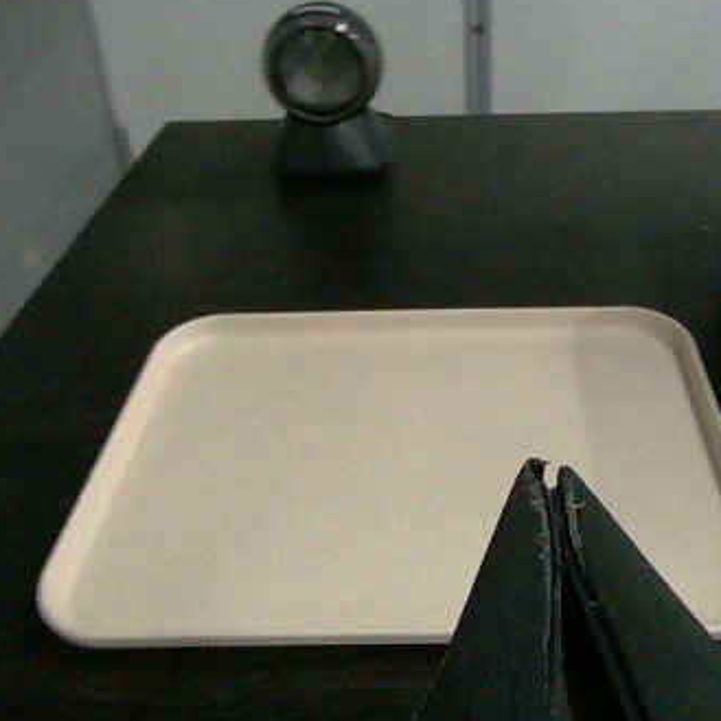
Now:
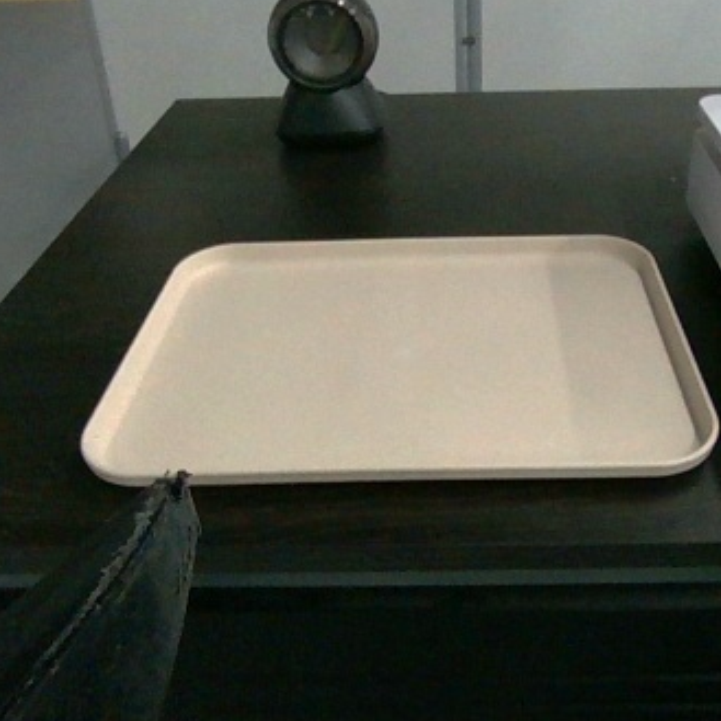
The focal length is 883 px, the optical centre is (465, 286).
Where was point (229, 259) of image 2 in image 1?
[216, 333]
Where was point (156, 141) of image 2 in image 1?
[146, 171]
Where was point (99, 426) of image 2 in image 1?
[61, 562]
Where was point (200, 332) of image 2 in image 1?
[182, 427]
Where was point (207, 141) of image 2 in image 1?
[197, 175]
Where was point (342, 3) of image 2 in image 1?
[343, 28]
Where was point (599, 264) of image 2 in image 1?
[630, 342]
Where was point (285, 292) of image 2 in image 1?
[279, 375]
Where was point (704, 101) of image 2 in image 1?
out of view
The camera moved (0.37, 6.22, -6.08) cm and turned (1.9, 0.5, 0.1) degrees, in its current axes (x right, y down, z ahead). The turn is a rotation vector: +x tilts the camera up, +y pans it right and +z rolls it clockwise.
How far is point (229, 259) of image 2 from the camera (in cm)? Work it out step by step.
In image 1: (216, 333)
Lens distortion: small
With the camera's turn undone = (216, 333) rotated by (-1.9, -0.5, -0.1) degrees = (207, 363)
Disparity in y = 363 - 259 = 104 px
Pixels from centre = 363 - 286 = 77 px
Depth = (focal length · move down - pixels from centre · move ahead) / disparity = (883 · 6.22 - 77 · (-6.08)) / 104 = (5492.26 - (-468.16)) / 104 = 5960.42 / 104 = 57.3 cm
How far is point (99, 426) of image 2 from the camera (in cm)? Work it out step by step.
In image 1: (61, 562)
Lens distortion: small
With the camera's turn undone = (61, 562) rotated by (-1.9, -0.5, -0.1) degrees = (48, 596)
Disparity in y = 596 - 426 = 170 px
Pixels from centre = 596 - 286 = 310 px
Depth = (focal length · move down - pixels from centre · move ahead) / disparity = (883 · 6.22 - 310 · (-6.08)) / 170 = (5492.26 - (-1884.8)) / 170 = 7377.06 / 170 = 43.4 cm
